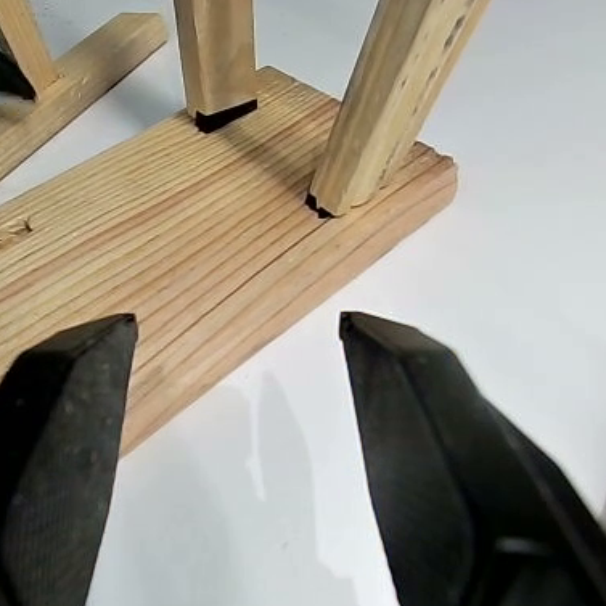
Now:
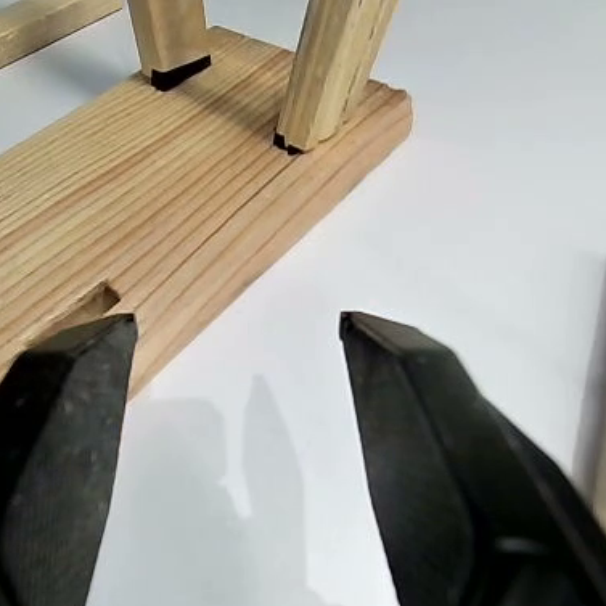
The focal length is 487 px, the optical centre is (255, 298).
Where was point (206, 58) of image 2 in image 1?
[252, 102]
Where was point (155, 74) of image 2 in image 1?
[199, 116]
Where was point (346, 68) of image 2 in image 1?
[385, 142]
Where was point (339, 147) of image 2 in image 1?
[373, 214]
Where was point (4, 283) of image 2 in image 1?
[20, 322]
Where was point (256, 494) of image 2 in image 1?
[232, 579]
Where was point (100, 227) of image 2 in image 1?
[120, 274]
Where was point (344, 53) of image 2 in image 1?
[383, 132]
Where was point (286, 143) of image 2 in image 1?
[318, 205]
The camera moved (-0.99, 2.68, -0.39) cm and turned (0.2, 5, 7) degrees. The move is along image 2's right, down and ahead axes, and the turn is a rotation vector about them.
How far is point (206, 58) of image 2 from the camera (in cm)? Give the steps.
Match in image 1: (252, 102)
Lens distortion: small
With the camera's turn undone = (252, 102) rotated by (-0.2, -5, -7) degrees = (186, 107)
Disparity in y = 107 - 58 = 49 px
Pixels from centre = 107 - 298 = -191 px
Depth = (focal length × move down - pixels from centre × move ahead) / disparity = (487 × 2.68 - (-191) × (-0.39)) / 49 = (1305.16 - 74.49) / 49 = 1230.67 / 49 = 25.1 cm
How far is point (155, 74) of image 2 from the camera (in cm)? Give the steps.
Match in image 1: (199, 116)
Lens distortion: small
With the camera's turn undone = (199, 116) rotated by (-0.2, -5, -7) degrees = (133, 126)
Disparity in y = 126 - 74 = 52 px
Pixels from centre = 126 - 298 = -172 px
Depth = (focal length × move down - pixels from centre × move ahead) / disparity = (487 × 2.68 - (-172) × (-0.39)) / 52 = (1305.16 - 67.08) / 52 = 1238.08 / 52 = 23.8 cm
